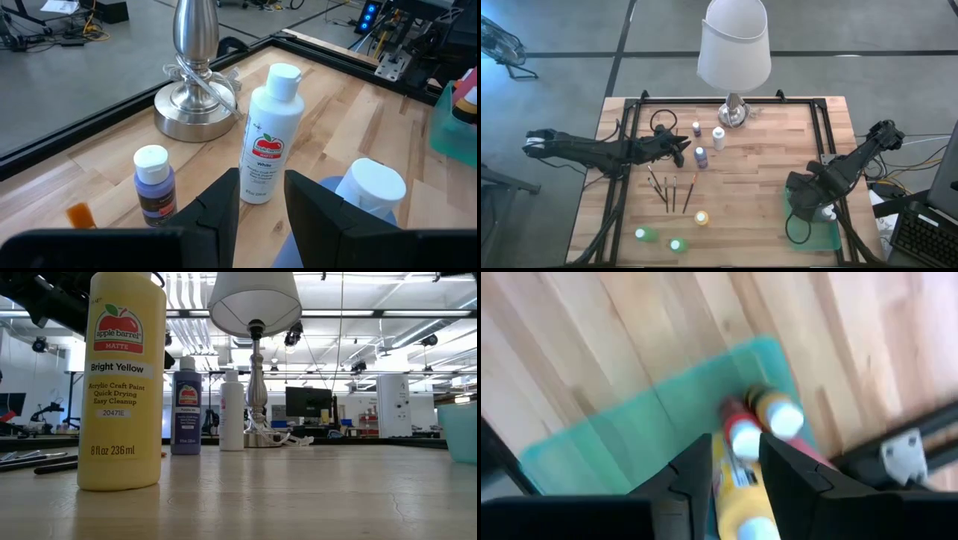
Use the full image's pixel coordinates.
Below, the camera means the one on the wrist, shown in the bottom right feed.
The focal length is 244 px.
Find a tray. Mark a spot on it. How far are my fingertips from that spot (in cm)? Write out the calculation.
Where the fingertips would meet: at (742, 445), depth ≈ 10.9 cm
Tray: at (630, 443), depth ≈ 28.7 cm
Ahead = object depth - fingertip depth = 28.7 - 10.9 = 17.8 cm
Right of the fingertips ≈ -11.5 cm
Down from the fingertips ≈ 2.8 cm
Total distance = sqrt(ahead^2 + right^2 + down^2) = sqrt(17.8^2 + (-11.5)^2 + 2.8^2) = 21.4 cm
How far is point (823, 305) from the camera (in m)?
0.27
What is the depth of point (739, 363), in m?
0.28
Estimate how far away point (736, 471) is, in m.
0.19
